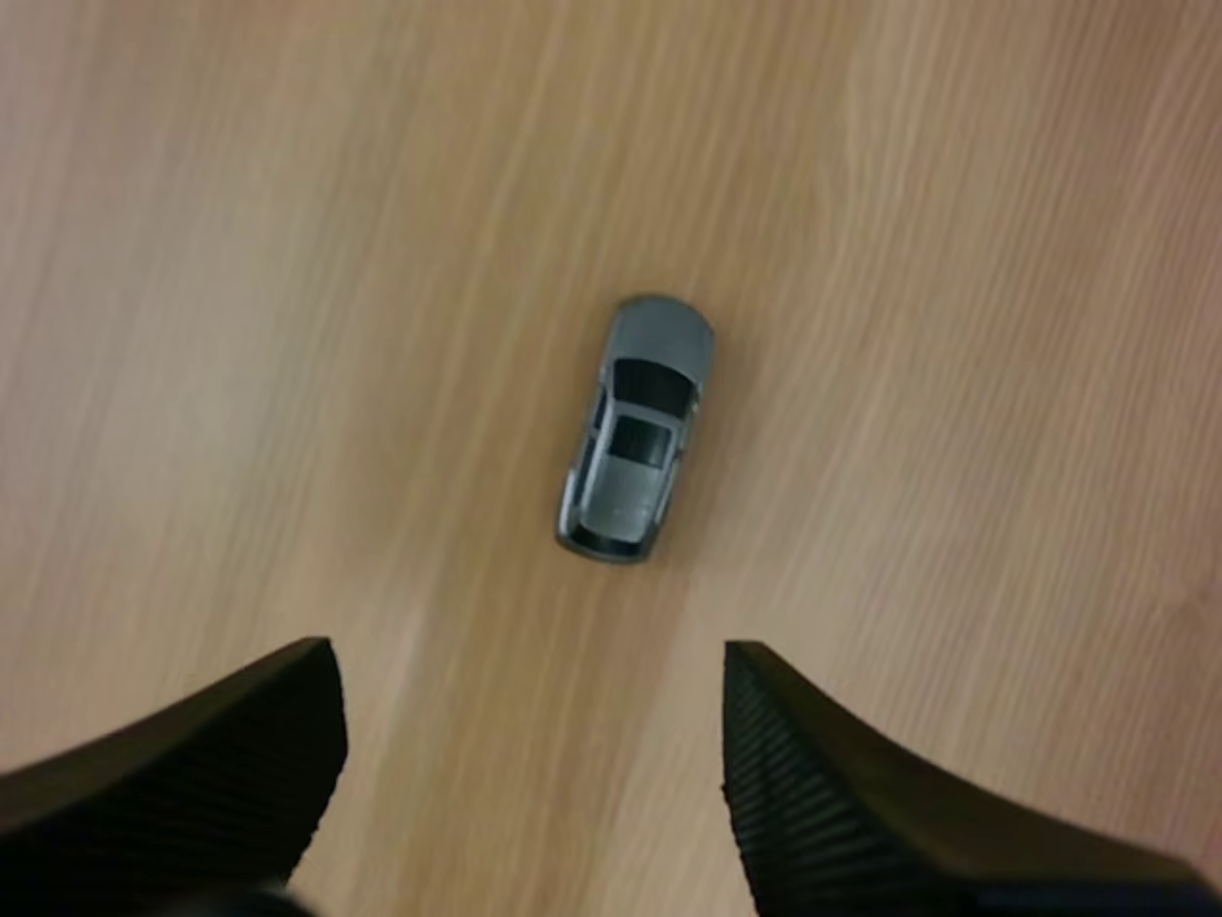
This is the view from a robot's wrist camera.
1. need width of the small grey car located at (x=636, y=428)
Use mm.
25 millimeters
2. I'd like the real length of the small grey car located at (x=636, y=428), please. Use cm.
6.8 centimeters
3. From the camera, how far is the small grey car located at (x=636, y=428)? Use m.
0.176 meters
